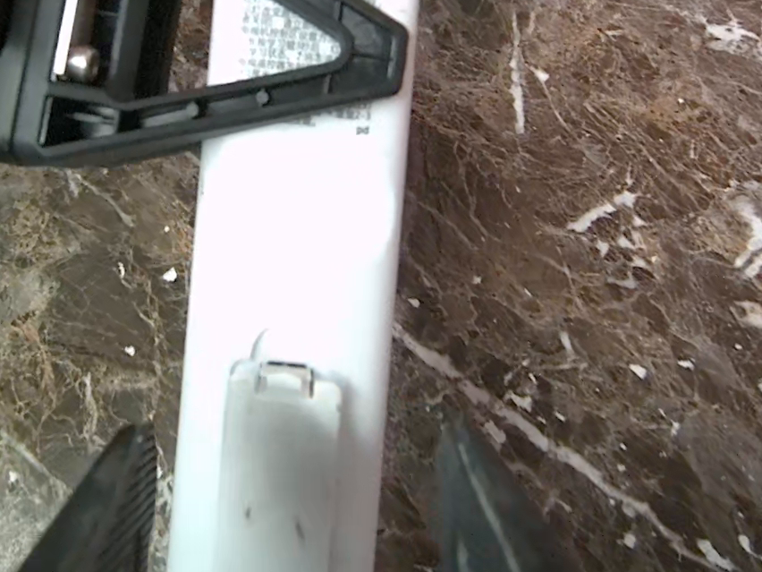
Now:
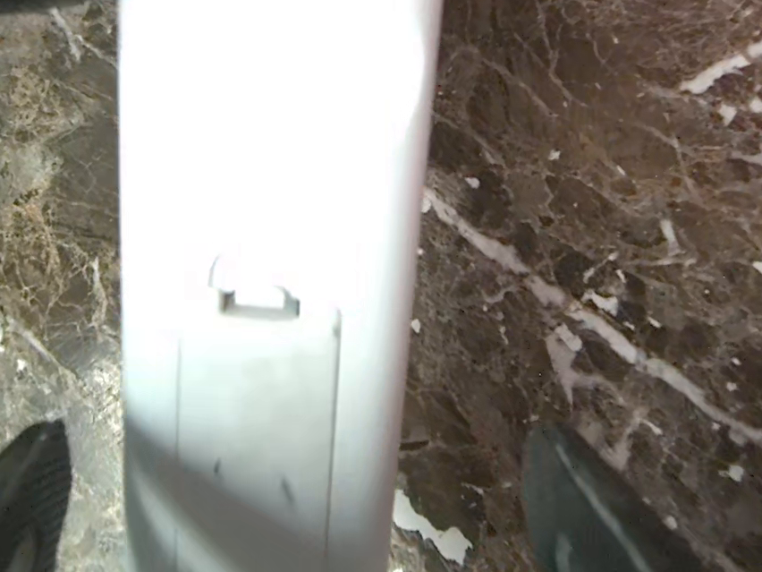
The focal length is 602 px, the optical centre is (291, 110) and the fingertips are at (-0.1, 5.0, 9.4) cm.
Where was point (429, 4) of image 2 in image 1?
[398, 175]
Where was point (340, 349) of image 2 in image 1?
[342, 420]
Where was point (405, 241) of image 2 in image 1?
[385, 340]
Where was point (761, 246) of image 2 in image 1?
[634, 352]
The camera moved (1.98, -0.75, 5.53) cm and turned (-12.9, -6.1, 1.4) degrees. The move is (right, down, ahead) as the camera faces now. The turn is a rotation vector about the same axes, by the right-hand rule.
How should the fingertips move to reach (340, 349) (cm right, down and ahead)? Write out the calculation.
Same point in image 1: (342, 420)
Lens distortion: small, but non-square pixels can throw off triangulation
Estimated depth ~ 8.9 cm
Right of the camera ~ 0.7 cm
Down from the camera ~ 3.3 cm
From the fingertips = (right, down, depth) - fingertips = (0.7, 3.3, 8.9) - (-0.1, 5.0, 9.4) = (0.8, -1.7, -0.5) cm
Between the fingers? maybe
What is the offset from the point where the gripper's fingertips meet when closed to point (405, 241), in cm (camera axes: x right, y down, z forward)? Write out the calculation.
Same point in image 1: (385, 340)
Lens distortion: small, but non-square pixels can throw off triangulation
Estimated depth ~ 8.9 cm
Right of the camera = (x - centre x) * depth / focal length = (405 - 291) * 8.9 / 602 = 1.7 cm
Down from the camera = (y - centre y) * depth / focal length = (241 - 110) * 8.9 / 602 = 1.9 cm
From the fingertips = (right, down, depth) - fingertips = (1.7, 1.9, 8.9) - (-0.1, 5.0, 9.4) = (1.8, -3.1, -0.5) cm
Between the fingers? no
